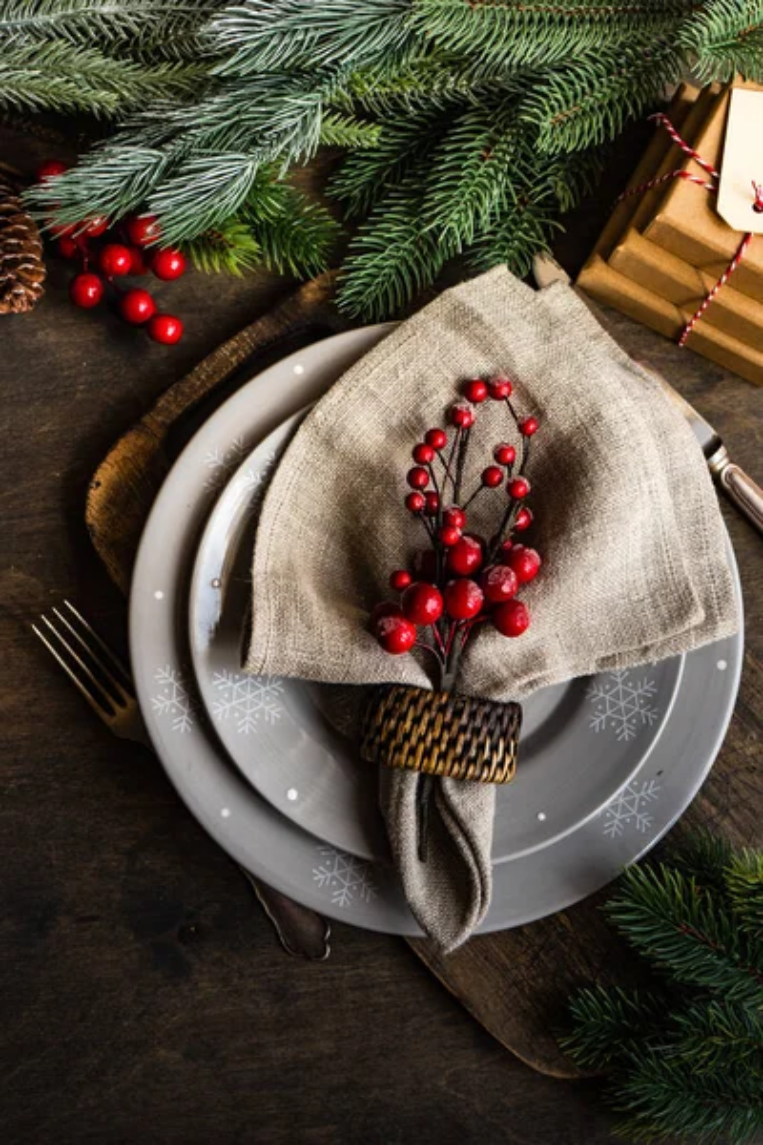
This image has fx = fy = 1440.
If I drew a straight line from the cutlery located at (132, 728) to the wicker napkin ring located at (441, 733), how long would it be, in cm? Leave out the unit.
15.6
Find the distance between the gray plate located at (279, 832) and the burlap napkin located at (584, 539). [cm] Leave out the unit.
18.6
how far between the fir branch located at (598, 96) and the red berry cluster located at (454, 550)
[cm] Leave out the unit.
20.6
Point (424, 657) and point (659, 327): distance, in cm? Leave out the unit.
20.0
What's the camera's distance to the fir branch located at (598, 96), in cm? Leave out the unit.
61.4
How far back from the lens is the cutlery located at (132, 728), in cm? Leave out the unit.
66.2
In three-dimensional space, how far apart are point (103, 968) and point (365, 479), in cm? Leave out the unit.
26.3
